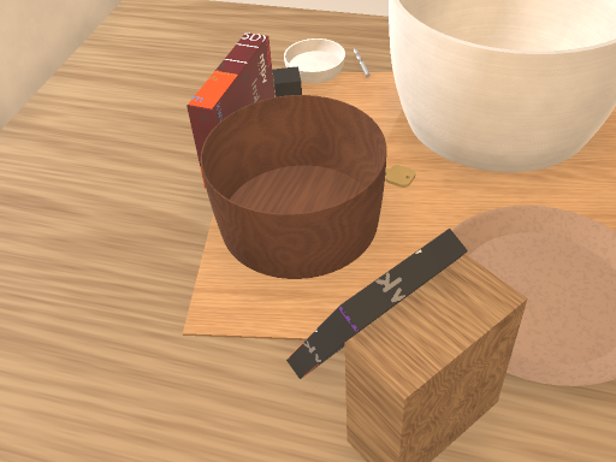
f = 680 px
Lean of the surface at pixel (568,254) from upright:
90°
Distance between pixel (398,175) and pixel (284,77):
17.5 cm
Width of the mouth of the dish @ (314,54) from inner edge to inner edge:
6.6 cm
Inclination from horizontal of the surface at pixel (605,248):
24°
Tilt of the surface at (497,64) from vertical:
0°
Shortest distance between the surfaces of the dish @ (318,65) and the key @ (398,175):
14.4 cm
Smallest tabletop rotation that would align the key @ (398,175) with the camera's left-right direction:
31°
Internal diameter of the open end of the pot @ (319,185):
14.9 cm
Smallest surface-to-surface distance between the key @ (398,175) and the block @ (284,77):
12.1 cm
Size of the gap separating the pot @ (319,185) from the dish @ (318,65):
13.5 cm
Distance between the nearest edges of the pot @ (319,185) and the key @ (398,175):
1.9 cm
